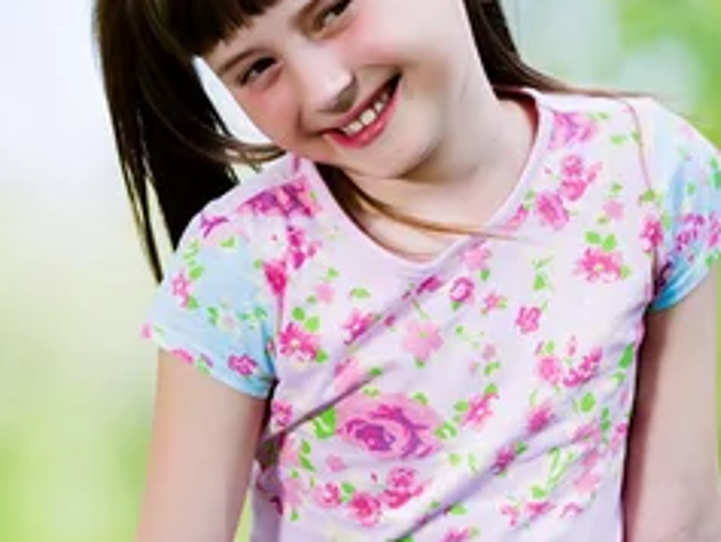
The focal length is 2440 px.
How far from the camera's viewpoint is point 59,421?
31232 millimetres

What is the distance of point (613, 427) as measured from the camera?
3185mm

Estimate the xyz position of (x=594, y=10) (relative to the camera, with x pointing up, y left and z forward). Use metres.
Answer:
(1.96, -1.77, 18.48)

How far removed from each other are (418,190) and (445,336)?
0.70ft

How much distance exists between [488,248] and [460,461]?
0.29 metres

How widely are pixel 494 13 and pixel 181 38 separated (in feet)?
1.69

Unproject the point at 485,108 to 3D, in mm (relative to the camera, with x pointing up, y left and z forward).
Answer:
(217, -167, 3265)

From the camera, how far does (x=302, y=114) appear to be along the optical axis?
303 centimetres

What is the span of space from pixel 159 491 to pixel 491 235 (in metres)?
0.56

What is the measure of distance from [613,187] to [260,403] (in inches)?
21.8

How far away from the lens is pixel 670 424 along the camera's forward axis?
324 centimetres

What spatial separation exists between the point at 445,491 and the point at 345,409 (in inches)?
6.8

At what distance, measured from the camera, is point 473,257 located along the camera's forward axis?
3200 mm

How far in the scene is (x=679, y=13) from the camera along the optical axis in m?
18.0

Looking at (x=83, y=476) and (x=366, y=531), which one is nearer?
(x=366, y=531)

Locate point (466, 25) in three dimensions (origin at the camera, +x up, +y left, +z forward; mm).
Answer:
(321, -139, 3203)

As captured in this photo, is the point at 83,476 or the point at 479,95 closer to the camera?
the point at 479,95

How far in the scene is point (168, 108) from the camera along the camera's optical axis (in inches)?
131

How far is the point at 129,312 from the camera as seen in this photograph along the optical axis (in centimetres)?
3084

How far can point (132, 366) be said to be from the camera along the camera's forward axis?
30290mm
